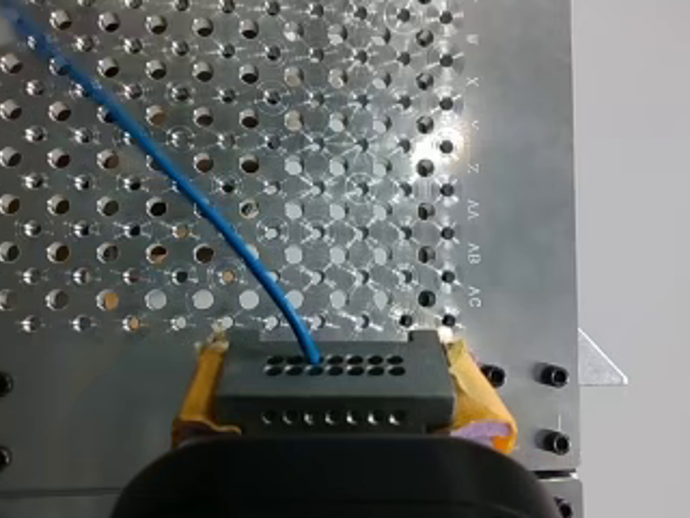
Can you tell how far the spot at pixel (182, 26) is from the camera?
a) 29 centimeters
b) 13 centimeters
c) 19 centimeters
a
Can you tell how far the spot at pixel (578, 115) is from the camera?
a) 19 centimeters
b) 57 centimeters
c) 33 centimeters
c
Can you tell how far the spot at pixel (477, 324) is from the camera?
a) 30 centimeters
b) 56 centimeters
a
